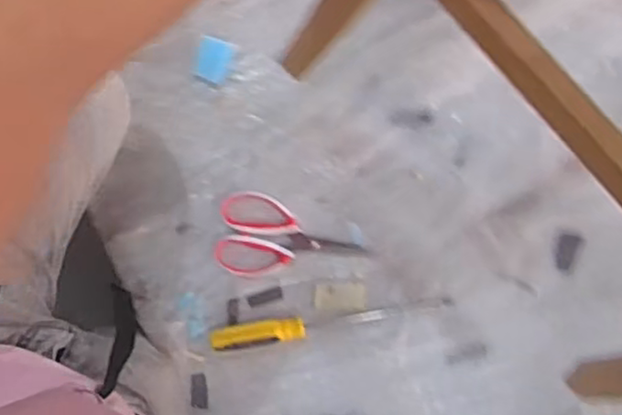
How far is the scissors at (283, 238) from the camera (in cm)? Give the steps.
Opposite edges: (213, 251), (371, 252)
Real size parallel to the image plane: about 18.8 cm
Apparent size = sqrt((371 - 213)^2 + (252 - 251)^2) = 158 px
Focal length: about 680 px
Distance = focal length * real size / apparent size = 680 * 18.8 / 158 = 80.9 cm
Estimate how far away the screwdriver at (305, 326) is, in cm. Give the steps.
Opposite edges: (209, 342), (452, 302)
Real size parallel to the image plane: about 29.1 cm
Apparent size = sqrt((452 - 209)^2 + (342 - 302)^2) = 246 px
Distance = focal length * real size / apparent size = 680 * 29.1 / 246 = 80.4 cm
